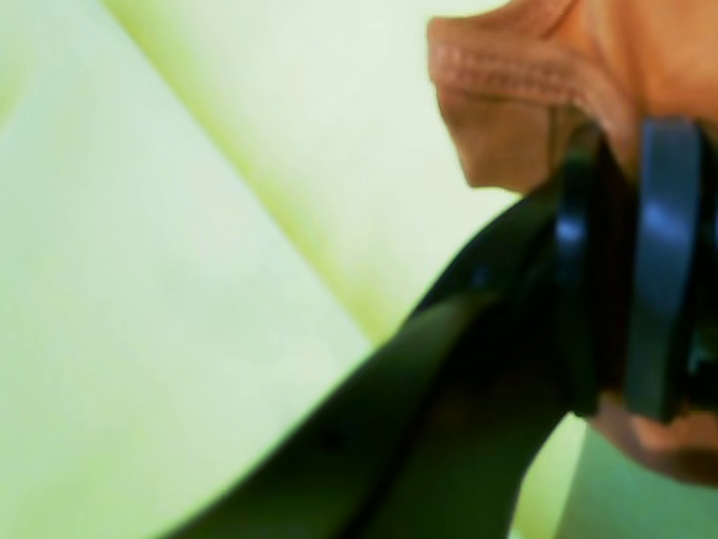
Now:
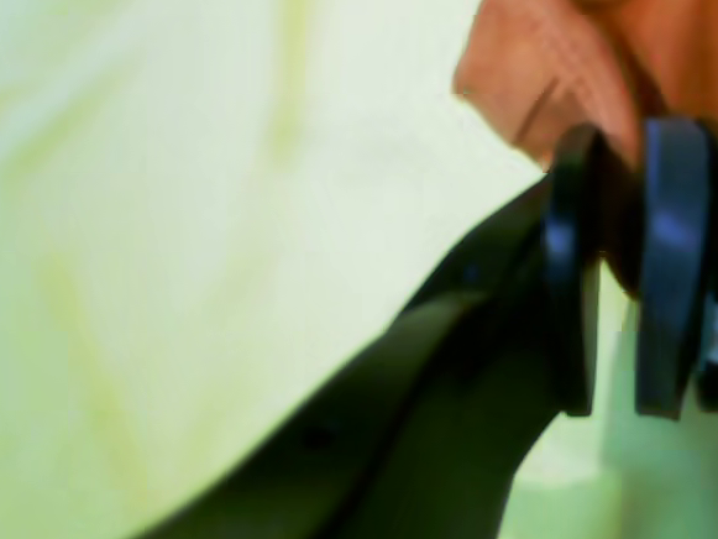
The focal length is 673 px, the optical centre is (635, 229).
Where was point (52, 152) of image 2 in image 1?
out of view
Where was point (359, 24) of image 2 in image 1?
[10, 374]
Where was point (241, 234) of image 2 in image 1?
out of view
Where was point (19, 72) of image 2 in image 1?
out of view
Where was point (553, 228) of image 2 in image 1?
on the gripper
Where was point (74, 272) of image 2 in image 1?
out of view
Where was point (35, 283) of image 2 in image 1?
out of view
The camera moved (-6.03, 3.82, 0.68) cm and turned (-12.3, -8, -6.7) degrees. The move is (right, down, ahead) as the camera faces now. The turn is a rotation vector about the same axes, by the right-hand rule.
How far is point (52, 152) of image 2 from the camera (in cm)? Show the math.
Same point in image 1: out of view, so can't triangulate
Estimated depth ≈ 22.8 cm
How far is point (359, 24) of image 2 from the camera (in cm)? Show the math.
Same point in image 1: (10, 374)
Lens distortion: too large to triangulate
Estimated depth ≈ 18.8 cm
